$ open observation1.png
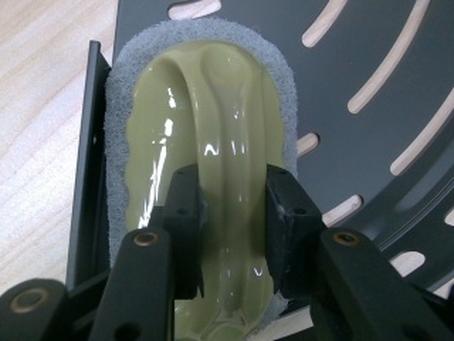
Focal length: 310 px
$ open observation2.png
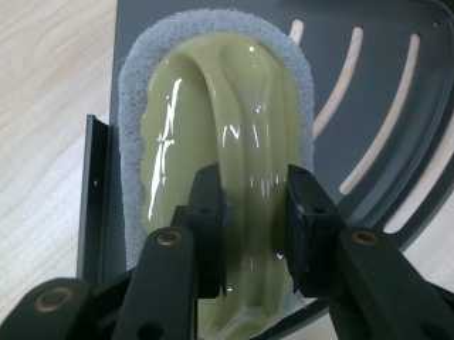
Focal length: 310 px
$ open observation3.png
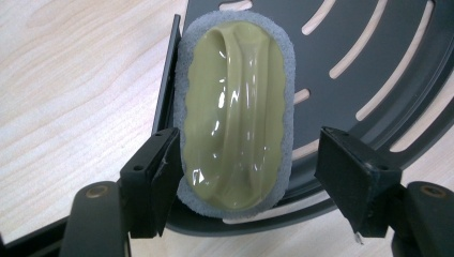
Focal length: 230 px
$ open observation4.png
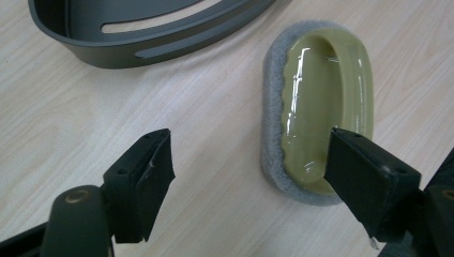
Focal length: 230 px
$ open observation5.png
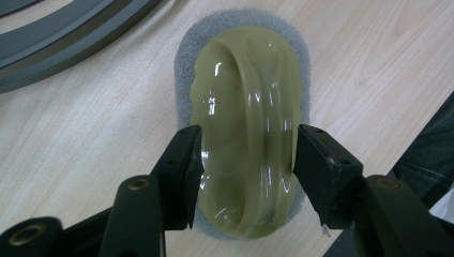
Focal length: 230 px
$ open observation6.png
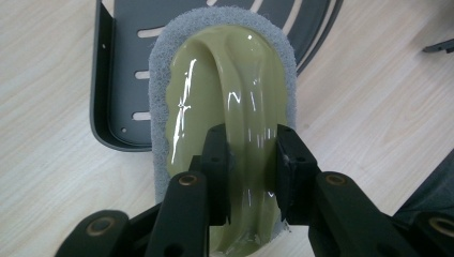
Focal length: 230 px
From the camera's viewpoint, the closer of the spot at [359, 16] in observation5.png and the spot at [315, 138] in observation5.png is the spot at [315, 138] in observation5.png.
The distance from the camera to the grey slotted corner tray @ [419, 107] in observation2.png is 8.1 inches.
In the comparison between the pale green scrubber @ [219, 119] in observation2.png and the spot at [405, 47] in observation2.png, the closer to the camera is the pale green scrubber @ [219, 119] in observation2.png.
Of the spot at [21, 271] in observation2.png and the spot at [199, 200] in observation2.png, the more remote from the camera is the spot at [21, 271] in observation2.png.
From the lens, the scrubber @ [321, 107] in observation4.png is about 6.0 inches away.
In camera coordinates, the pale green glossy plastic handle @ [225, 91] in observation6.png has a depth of 3.5 inches.
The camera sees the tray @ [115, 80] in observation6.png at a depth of 8.7 inches.
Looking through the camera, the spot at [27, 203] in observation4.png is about 6.1 inches away.
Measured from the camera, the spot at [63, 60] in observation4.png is 6.5 inches away.
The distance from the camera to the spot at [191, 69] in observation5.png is 5.1 inches.
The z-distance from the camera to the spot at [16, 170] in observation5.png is 5.3 inches.
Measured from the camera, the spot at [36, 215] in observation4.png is 6.2 inches away.
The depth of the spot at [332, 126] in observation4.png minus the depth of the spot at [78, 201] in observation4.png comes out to 3.3 inches.
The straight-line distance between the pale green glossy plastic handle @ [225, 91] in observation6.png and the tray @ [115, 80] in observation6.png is 6.9 inches.
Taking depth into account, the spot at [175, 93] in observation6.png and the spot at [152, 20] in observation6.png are 6.5 inches apart.
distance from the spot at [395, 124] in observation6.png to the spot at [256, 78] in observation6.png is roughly 10.3 inches
